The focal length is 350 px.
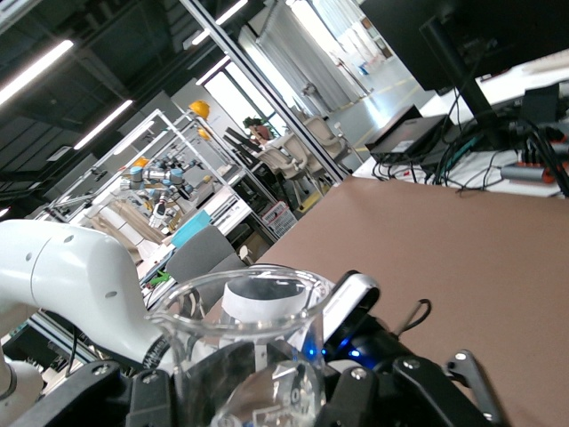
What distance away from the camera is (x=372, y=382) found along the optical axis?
0.348 feet

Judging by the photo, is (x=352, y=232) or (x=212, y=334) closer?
(x=212, y=334)

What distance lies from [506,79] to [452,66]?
0.439 meters

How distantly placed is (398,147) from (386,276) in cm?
53.8

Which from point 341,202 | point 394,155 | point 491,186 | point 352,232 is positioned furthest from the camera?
point 341,202

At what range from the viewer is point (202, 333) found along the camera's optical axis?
0.322ft

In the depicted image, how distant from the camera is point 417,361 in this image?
4.10 inches

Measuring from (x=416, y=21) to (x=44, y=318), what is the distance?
150.1cm

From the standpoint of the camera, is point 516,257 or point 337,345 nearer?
point 337,345

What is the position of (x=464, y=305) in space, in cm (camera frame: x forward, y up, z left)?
(52.6, -14.0, -27.4)

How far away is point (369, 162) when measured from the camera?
1350 mm

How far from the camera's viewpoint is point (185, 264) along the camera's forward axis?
7.489 feet

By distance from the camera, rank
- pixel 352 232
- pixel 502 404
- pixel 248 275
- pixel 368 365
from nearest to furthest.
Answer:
pixel 248 275, pixel 368 365, pixel 502 404, pixel 352 232

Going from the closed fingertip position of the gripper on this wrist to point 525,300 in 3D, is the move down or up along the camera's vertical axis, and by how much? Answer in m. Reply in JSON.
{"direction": "down", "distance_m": 0.056}

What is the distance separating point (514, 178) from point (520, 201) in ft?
0.245

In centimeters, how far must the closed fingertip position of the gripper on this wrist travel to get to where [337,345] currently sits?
18.0

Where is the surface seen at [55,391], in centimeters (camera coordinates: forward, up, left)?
(9.3, -4.9, 6.3)

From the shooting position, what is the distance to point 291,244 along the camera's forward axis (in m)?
1.247

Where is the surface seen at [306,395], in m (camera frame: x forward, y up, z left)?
(0.095, -0.050, -0.005)

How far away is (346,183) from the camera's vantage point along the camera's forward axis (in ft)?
4.353

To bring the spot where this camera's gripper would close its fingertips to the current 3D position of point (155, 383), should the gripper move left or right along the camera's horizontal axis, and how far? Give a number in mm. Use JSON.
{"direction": "left", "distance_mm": 28}

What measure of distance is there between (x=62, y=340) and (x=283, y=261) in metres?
0.851

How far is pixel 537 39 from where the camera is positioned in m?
0.639

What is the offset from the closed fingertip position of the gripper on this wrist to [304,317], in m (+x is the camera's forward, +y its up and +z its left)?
(-0.060, 0.029, -0.016)

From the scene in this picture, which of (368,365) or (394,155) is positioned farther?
(394,155)

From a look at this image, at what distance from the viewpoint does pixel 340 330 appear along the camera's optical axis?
0.324 metres
